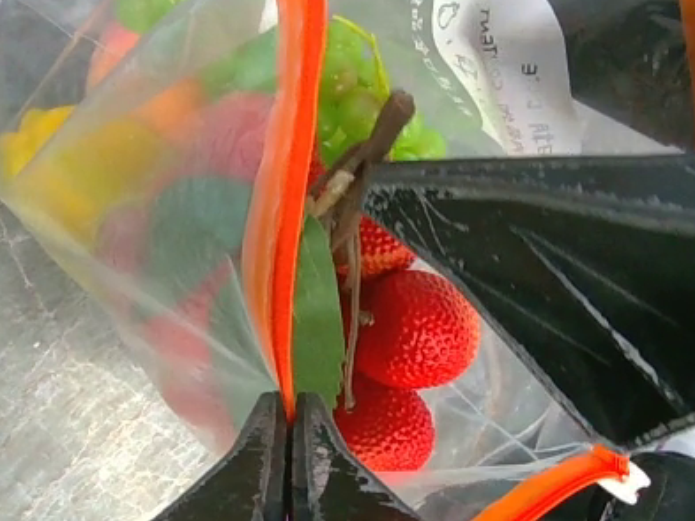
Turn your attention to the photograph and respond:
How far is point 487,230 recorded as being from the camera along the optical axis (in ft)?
0.460

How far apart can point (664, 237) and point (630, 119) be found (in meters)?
0.085

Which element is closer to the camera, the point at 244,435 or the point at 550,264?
the point at 244,435

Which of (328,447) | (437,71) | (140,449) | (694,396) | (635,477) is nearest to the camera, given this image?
(328,447)

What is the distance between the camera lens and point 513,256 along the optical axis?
14.1 cm

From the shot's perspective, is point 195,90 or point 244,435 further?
point 195,90

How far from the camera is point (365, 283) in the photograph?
8.43 inches

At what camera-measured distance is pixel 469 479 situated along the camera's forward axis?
478 mm

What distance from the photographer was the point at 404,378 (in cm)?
21.2

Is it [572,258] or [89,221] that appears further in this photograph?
[89,221]

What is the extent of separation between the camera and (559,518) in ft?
1.504

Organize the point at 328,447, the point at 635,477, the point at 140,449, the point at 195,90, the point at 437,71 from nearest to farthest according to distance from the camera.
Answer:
the point at 328,447 → the point at 195,90 → the point at 437,71 → the point at 140,449 → the point at 635,477

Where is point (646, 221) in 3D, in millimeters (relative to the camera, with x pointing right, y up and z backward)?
(48, 6, -114)

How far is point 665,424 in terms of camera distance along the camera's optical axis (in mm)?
133

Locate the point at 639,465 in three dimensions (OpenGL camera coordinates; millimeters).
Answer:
(181, -128, -432)

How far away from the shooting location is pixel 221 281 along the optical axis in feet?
0.548

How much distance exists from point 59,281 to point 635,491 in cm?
35.5

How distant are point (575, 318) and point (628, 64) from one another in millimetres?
79

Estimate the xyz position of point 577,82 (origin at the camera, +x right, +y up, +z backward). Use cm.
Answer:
(6.2, 4.8, -19.4)

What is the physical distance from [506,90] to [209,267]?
3.95 inches

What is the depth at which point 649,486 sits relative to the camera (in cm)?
41.9

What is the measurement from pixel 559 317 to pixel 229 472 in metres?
0.079

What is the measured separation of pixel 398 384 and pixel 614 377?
0.275 feet
